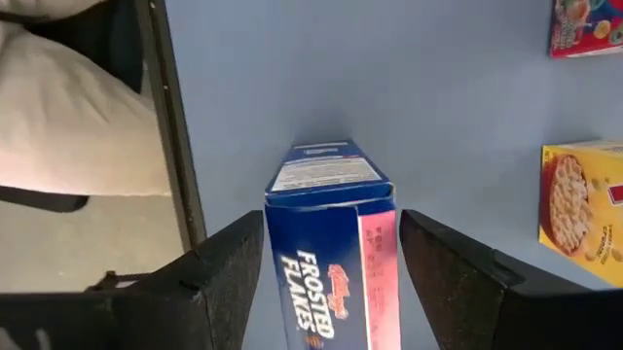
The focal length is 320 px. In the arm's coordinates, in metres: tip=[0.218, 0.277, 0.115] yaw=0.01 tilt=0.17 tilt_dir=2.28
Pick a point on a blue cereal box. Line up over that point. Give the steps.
Blue cereal box: pixel (331, 242)
Spot straight below the gripper: (339, 227)
Error right in the picture ≈ -0.002 m
Error up in the picture ≈ 0.000 m
Picture right, in the arm's axes = (cos(yaw), sin(yaw)) = (cos(0.01), sin(0.01)) = (1.000, 0.010)
Picture up, in the arm's axes = (-sin(yaw), cos(yaw)) = (-0.010, 1.000)
Move = error right * picture right + error up * picture up = -0.002 * (1.000, 0.010) + 0.000 * (-0.010, 1.000) = (-0.002, 0.000) m
New position = tip + move = (0.218, 0.277) + (-0.002, 0.000) = (0.216, 0.277) m
Distance to move = sqrt((-0.002)^2 + 0.000^2) = 0.002 m
Already lined up (within 0.02 m)? 0.002 < 0.02, so yes
